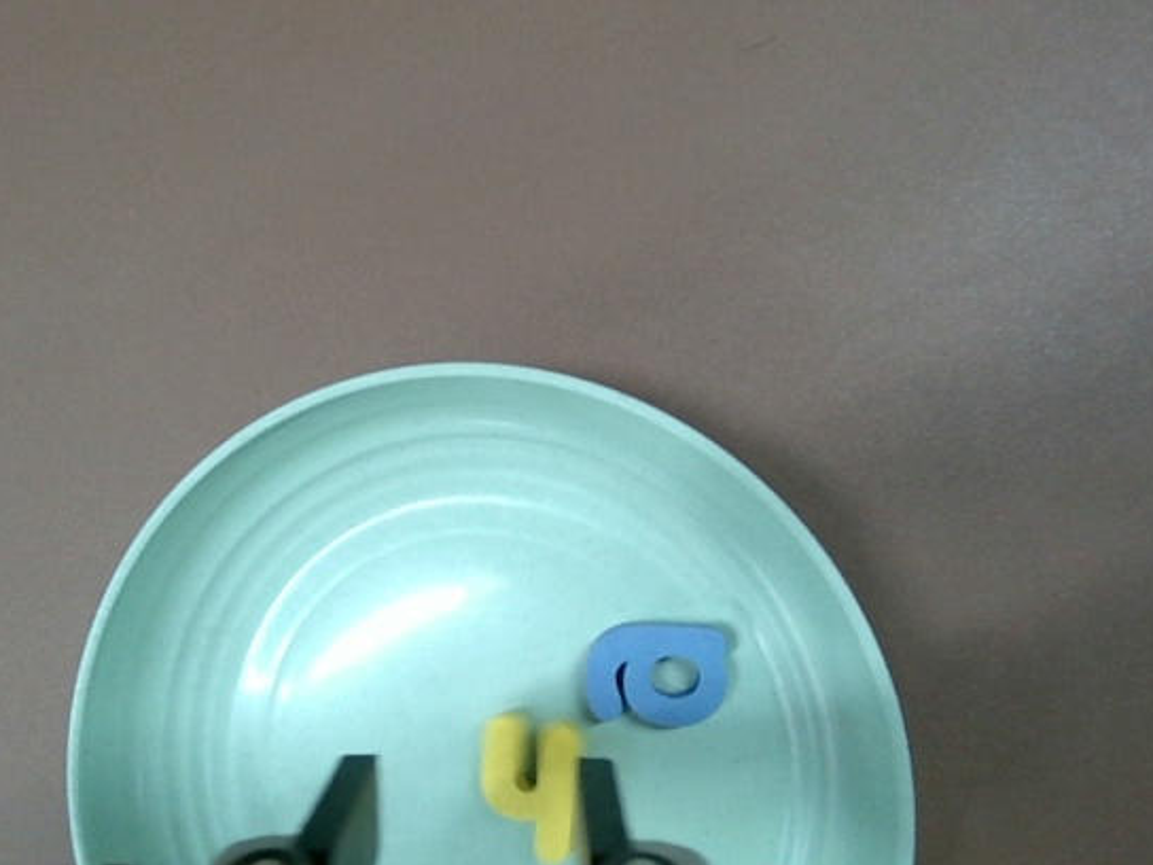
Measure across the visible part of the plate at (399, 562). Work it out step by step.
Real size ≈ 19.1 cm
Edge pixels: (77, 691), (893, 691)
Apparent size = 893 - 77 = 816 px
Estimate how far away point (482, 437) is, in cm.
20.2
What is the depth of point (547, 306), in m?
0.211
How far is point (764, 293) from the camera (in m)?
0.201
